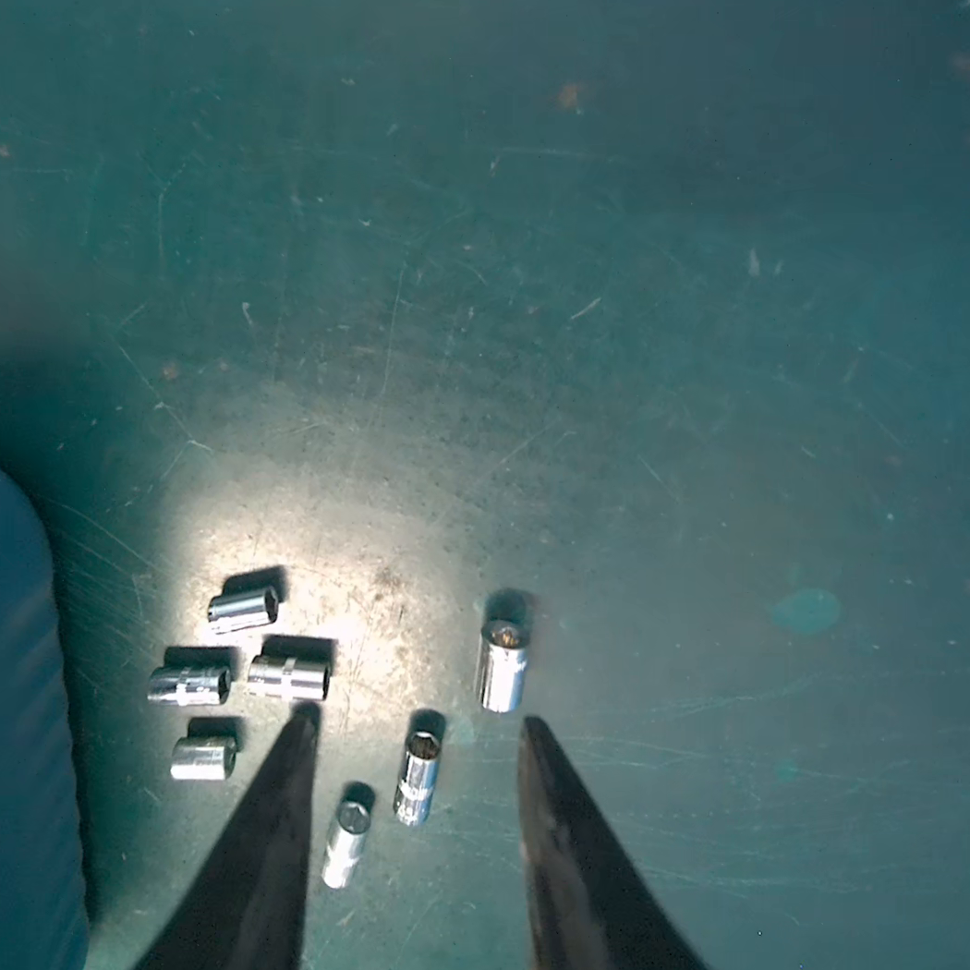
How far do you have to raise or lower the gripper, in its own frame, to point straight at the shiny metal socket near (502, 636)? down: 58 millimetres
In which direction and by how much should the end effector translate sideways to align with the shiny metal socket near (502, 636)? right: 33 millimetres
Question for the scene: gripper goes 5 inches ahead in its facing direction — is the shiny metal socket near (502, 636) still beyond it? no
